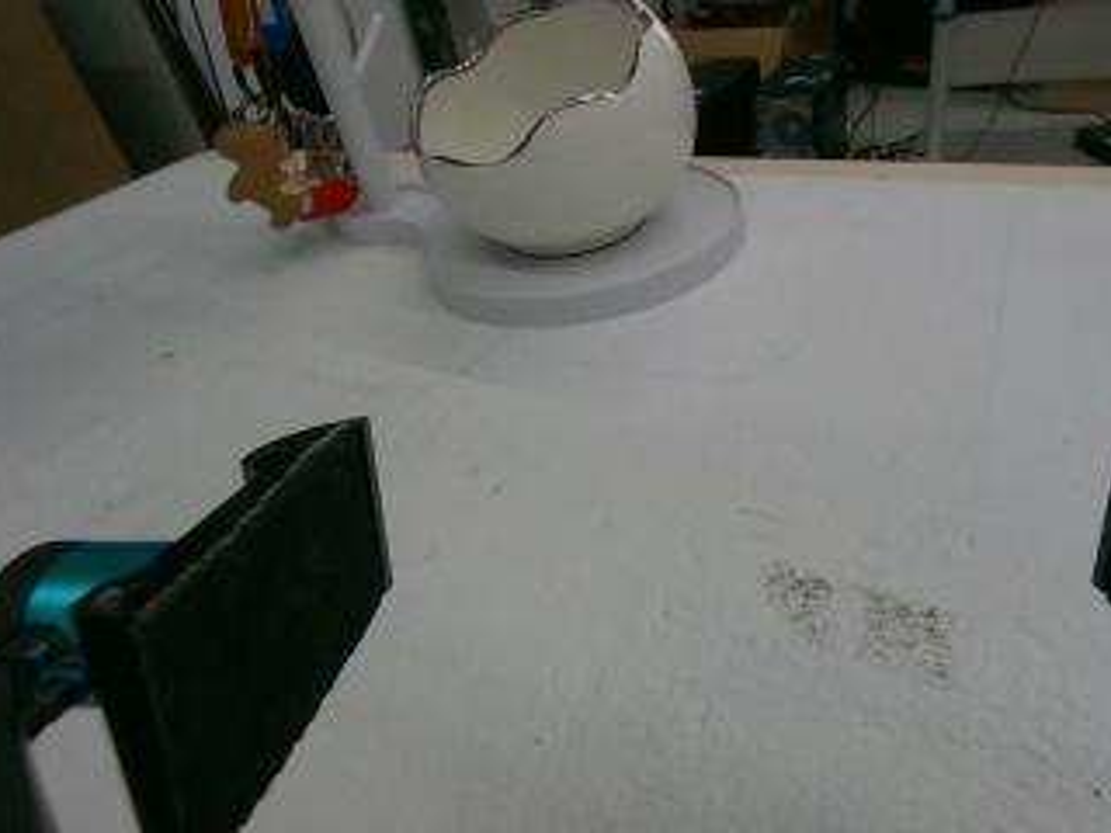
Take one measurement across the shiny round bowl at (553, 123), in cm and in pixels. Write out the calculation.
True span ≈ 12.1 cm
Edge pixels: (453, 212), (675, 46)
Span in the image = sqrt((675 - 453)^2 + (212 - 46)^2) = 277 px
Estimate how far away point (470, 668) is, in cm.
20.1
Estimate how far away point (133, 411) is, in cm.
32.9
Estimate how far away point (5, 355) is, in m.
0.39
